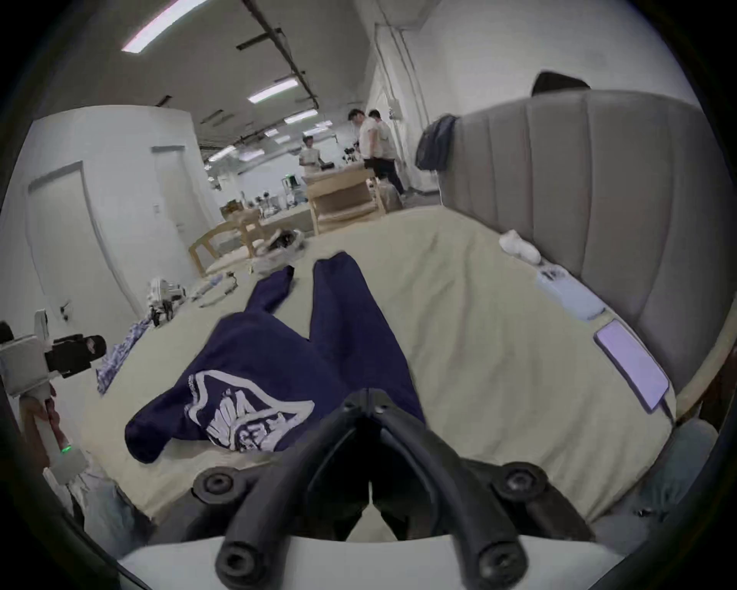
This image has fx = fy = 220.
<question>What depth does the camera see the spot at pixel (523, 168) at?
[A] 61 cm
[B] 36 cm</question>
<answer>[B]</answer>
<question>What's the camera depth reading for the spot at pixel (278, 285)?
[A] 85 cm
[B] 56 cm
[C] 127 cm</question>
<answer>[B]</answer>
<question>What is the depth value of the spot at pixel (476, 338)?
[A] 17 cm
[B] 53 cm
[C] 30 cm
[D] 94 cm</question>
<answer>[C]</answer>
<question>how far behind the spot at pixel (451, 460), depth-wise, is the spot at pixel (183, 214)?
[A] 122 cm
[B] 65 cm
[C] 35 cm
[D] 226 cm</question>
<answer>[D]</answer>
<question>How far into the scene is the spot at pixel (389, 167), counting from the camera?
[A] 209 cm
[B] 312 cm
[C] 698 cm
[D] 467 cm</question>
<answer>[B]</answer>
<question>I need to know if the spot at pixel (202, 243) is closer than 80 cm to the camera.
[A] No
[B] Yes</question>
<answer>[A]</answer>
